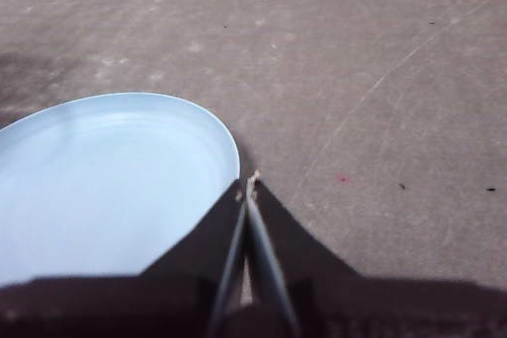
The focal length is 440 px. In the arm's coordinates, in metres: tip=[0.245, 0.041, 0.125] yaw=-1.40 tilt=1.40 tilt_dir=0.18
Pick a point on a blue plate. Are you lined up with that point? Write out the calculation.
Blue plate: pixel (94, 184)
Where the gripper would land if it went straight down: below the picture
Offset right in the picture ≈ -0.112 m
Offset up in the picture ≈ 0.135 m
Picture right, in the arm's axes = (cos(yaw), sin(yaw)) = (cos(-1.40), sin(-1.40)) = (0.170, -0.985)
Picture up, in the arm's axes = (-sin(yaw), cos(yaw)) = (0.985, 0.170)
Move = offset right × picture right + offset up × picture up = -0.112 × (0.170, -0.985) + 0.135 × (0.985, 0.170) = (0.114, 0.133) m
Target = tip + move = (0.245, 0.041) + (0.114, 0.133) = (0.359, 0.174) m
Distance to move = √(0.114² + 0.133²) = 0.175 m
Lined up (within 0.02 m)? 0.175 ≥ 0.02, so no
